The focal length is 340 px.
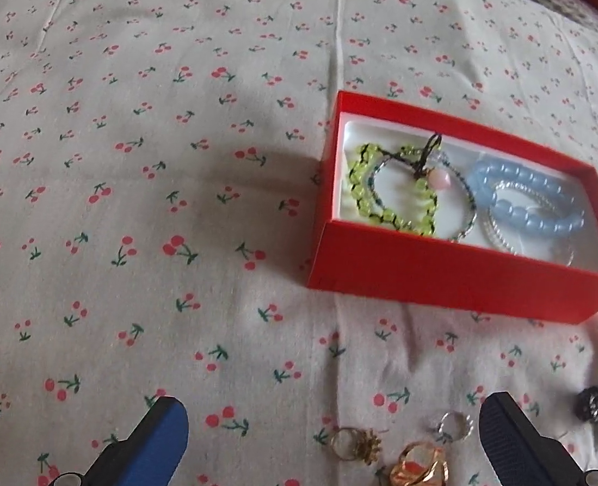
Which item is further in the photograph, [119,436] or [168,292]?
[168,292]

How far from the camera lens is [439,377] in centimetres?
18.1

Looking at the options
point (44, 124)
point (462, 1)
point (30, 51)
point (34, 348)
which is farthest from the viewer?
point (462, 1)

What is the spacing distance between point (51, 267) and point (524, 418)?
0.218 metres

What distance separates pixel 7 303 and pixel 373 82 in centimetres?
28.5

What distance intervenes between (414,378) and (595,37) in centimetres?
57.7

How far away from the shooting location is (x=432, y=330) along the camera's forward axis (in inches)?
7.66

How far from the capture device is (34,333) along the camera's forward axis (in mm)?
165

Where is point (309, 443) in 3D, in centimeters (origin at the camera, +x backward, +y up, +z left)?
(-15.7, -8.6, -0.3)

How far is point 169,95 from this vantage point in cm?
26.2

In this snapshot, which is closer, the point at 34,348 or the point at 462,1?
the point at 34,348

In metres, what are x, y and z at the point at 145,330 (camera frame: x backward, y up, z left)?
(-0.174, -0.039, 0.073)

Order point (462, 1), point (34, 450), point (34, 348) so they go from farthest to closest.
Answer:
point (462, 1)
point (34, 348)
point (34, 450)

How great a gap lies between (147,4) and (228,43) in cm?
11.5

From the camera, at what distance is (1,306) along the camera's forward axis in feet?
0.557

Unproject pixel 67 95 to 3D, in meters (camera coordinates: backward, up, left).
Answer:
(-0.261, 0.119, 0.183)

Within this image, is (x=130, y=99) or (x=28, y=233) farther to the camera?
(x=130, y=99)

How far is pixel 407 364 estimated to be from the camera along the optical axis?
7.21 inches

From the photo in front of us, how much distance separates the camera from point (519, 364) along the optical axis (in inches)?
7.34

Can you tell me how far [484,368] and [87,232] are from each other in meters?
0.224

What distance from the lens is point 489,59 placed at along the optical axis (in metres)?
0.333

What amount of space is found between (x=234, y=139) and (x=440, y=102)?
0.159 metres

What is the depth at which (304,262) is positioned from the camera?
206 millimetres
